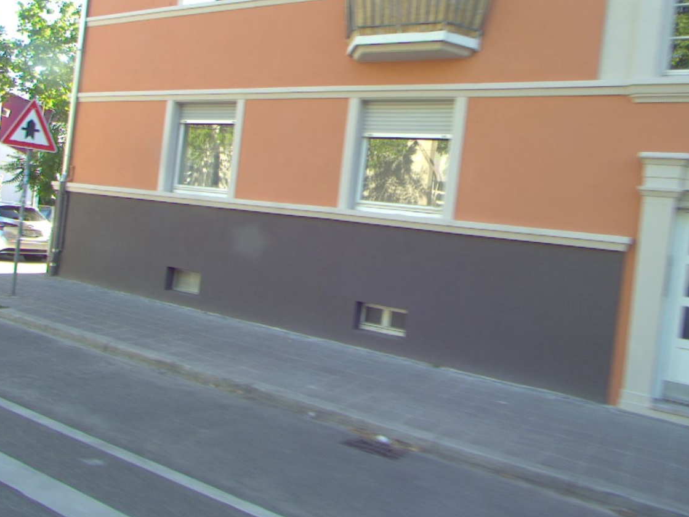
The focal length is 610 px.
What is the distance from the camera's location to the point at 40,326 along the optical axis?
25.4 feet

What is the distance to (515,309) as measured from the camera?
24.3 feet

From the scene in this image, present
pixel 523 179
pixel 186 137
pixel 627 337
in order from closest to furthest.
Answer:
pixel 627 337
pixel 523 179
pixel 186 137

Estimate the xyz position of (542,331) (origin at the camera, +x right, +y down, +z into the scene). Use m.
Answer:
(2.32, 0.83, 7.27)

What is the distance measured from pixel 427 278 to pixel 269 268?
2524 millimetres

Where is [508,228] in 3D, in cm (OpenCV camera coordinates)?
(197, -35, 743)

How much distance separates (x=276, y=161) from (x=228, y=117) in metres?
1.40

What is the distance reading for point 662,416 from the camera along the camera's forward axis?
6.65m

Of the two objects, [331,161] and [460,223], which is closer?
[460,223]

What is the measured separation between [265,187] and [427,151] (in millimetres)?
4526

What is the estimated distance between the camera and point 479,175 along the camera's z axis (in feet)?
25.2

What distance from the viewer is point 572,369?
7075mm

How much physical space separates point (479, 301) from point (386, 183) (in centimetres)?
345

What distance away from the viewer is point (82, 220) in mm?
11332

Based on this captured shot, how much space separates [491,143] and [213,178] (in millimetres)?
5095

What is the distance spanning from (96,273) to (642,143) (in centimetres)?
907

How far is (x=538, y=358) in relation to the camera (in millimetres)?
7258

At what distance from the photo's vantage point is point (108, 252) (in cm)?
1096

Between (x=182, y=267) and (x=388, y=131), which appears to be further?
(x=182, y=267)

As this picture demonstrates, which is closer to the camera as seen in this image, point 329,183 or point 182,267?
point 329,183

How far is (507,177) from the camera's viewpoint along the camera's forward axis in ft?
24.7

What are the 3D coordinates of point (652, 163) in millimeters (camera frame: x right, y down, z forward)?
(3319, -987, 6673)

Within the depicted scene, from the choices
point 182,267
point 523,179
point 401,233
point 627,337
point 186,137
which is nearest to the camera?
point 627,337
